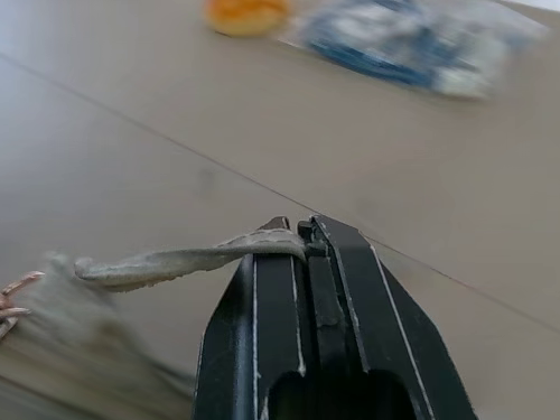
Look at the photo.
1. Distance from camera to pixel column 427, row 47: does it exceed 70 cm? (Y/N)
N
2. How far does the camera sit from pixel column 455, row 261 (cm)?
I'd say 28.1 cm.
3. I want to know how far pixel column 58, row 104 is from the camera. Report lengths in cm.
Close to 39.8 cm.
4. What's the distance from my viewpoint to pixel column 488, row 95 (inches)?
About 15.7 in.
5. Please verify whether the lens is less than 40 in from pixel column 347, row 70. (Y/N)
Y
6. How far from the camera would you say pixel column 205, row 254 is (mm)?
Somewhere near 86 mm.
